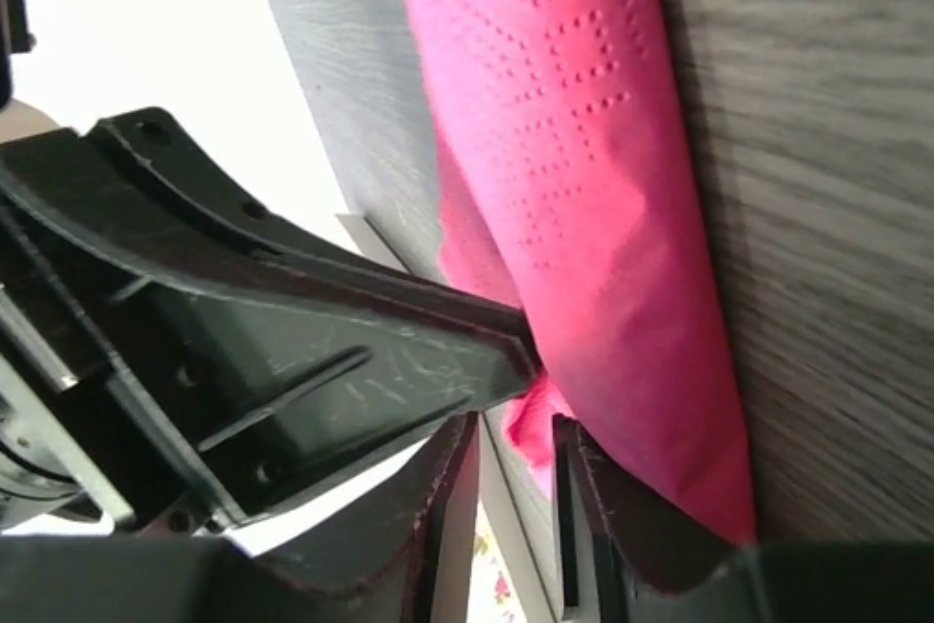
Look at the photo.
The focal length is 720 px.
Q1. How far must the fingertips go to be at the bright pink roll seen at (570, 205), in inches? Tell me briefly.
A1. Around 2.8 inches, I'd say.

